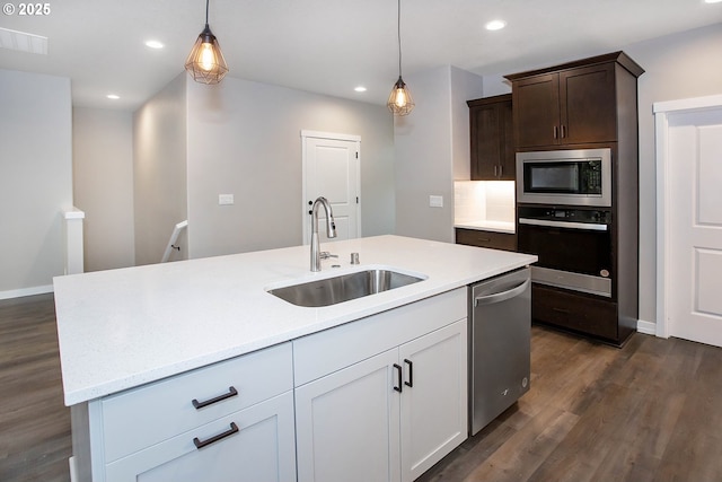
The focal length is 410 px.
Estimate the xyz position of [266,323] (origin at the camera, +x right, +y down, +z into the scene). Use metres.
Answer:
(-0.29, 0.26, 1.28)

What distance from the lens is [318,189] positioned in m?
5.60

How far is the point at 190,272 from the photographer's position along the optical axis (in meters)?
2.01

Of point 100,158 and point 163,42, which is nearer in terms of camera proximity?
point 163,42

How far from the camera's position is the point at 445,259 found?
7.55 feet

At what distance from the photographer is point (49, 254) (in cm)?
525

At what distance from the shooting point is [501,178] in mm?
4328

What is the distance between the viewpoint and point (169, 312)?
1.41 metres

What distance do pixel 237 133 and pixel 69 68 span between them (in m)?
1.88

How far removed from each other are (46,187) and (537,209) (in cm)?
565

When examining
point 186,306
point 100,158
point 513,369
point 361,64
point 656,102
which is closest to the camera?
point 186,306

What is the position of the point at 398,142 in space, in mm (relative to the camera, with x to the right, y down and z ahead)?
(451, -1172, 4914)

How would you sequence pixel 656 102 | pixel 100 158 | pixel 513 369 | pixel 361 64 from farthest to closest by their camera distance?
pixel 100 158, pixel 361 64, pixel 656 102, pixel 513 369

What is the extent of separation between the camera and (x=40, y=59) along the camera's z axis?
4211mm

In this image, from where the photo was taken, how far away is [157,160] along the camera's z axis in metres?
5.53

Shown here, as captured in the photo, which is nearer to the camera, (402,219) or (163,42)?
(163,42)

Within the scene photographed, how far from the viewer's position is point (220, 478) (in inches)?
44.8

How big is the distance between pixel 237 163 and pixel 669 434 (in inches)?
178

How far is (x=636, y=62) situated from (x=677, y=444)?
10.1ft

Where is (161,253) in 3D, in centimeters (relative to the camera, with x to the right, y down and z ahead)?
(-269, 17, 556)

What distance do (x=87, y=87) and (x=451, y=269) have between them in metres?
5.54

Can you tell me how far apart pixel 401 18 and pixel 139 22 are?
2017 mm
